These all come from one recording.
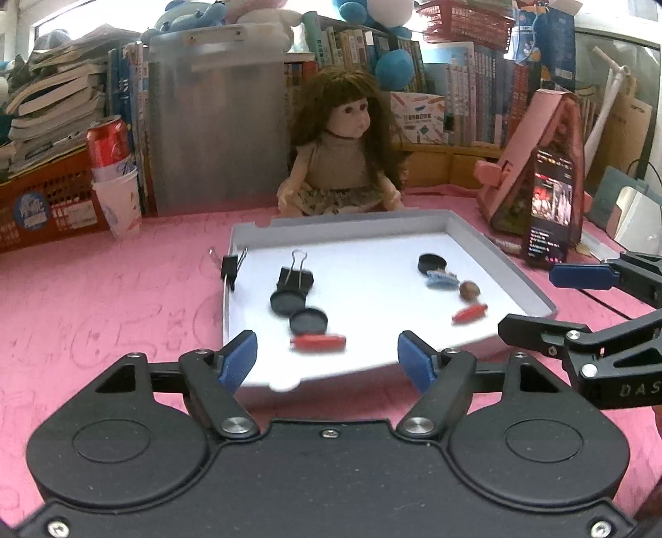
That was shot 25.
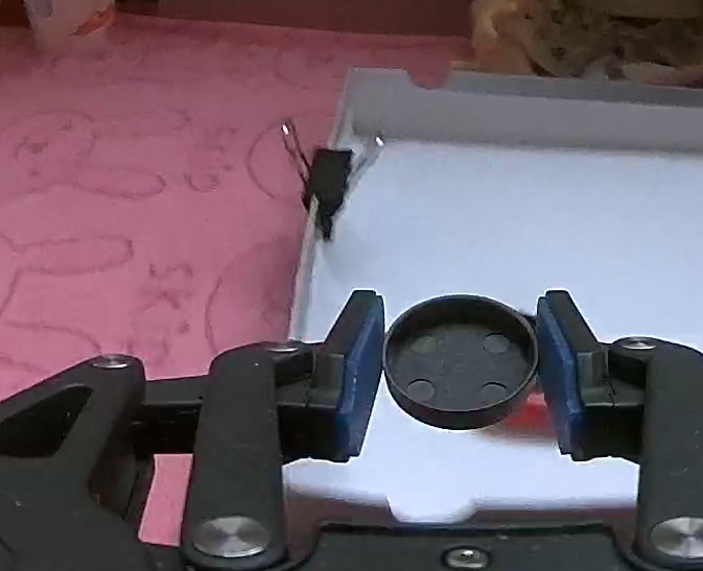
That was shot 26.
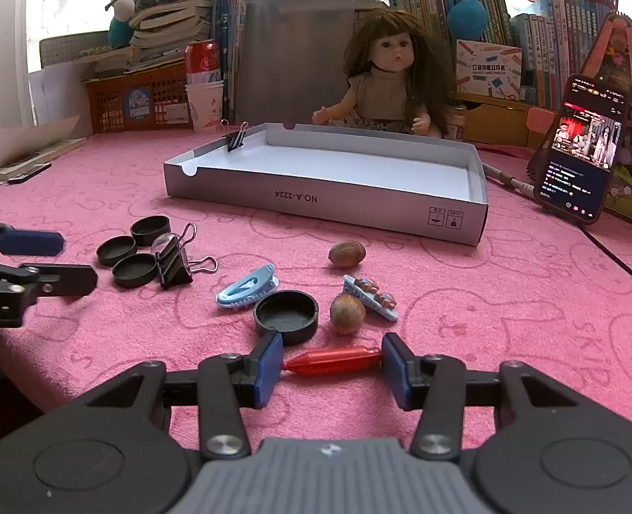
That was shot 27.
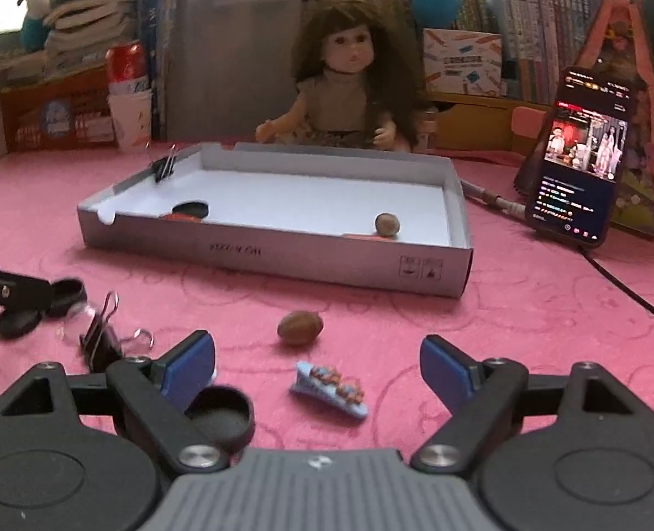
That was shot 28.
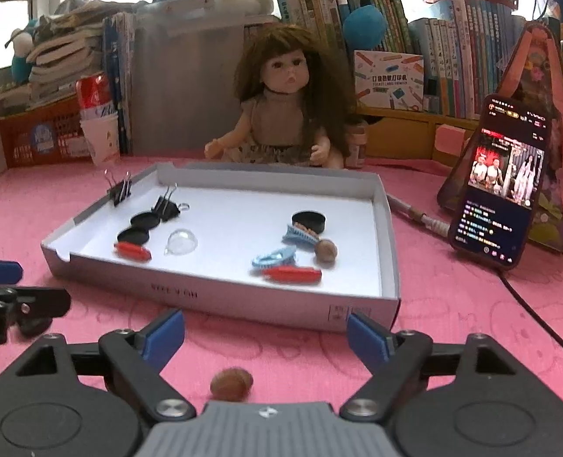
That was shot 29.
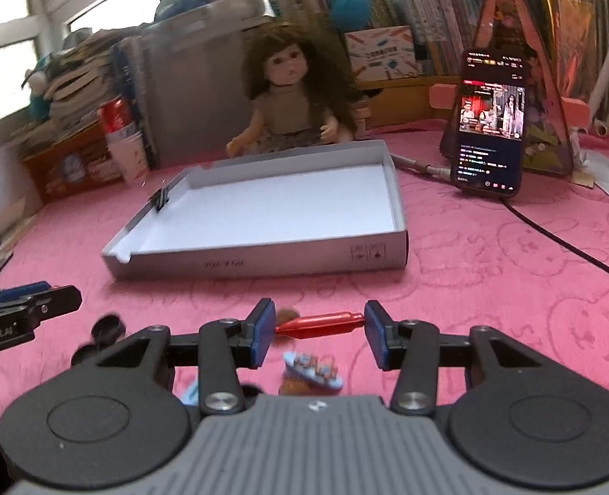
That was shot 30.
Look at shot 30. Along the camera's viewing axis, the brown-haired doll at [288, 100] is 479 millimeters out.
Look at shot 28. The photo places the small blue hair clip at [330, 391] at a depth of 172 millimeters.
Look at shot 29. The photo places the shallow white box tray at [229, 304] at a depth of 212 millimeters.
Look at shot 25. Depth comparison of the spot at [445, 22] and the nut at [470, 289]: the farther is the spot at [445, 22].
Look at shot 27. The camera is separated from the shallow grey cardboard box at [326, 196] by 284 millimeters.
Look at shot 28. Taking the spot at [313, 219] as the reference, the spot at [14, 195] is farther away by 76 millimeters.
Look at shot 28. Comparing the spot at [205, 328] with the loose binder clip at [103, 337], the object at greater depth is the spot at [205, 328].
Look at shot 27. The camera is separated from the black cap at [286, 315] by 191 millimeters.
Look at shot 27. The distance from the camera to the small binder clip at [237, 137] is 436 millimeters.
